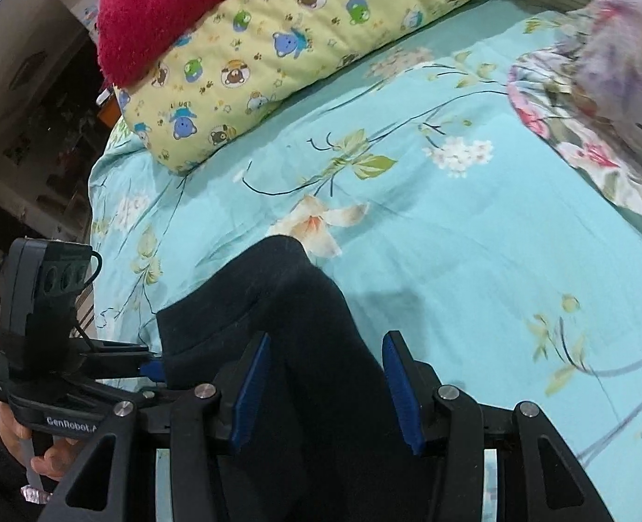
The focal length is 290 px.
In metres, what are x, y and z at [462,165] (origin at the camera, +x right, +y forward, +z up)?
(0.092, 0.164, 0.063)

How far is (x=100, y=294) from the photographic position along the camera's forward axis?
0.323 meters

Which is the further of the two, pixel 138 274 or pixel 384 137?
pixel 138 274

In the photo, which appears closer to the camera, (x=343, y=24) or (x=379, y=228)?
(x=379, y=228)

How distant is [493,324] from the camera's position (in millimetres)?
126

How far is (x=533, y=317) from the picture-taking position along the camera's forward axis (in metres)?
0.117

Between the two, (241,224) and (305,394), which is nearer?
(305,394)

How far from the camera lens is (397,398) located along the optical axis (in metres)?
0.086

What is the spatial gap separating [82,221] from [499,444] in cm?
381.9

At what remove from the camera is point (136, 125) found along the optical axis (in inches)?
9.91

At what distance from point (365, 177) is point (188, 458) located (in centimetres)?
18.0

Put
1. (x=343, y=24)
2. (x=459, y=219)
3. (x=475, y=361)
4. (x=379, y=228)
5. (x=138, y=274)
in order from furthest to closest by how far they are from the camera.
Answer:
(x=138, y=274) > (x=343, y=24) > (x=379, y=228) > (x=459, y=219) > (x=475, y=361)

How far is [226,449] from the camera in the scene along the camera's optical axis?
0.205 ft

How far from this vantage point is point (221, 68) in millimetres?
228

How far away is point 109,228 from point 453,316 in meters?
0.467

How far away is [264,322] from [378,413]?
0.077 meters

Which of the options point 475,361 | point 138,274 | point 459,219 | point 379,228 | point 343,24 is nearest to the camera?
point 475,361

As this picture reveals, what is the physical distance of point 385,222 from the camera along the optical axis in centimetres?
17.6

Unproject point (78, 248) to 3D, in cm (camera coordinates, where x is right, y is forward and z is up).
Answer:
(-17.4, 15.1, 0.9)

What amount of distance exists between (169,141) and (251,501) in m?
0.333

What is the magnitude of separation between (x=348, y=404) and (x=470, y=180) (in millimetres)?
149

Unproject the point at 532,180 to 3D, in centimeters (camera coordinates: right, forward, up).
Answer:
(13.2, 13.8, 5.1)

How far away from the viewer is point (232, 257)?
0.223 metres
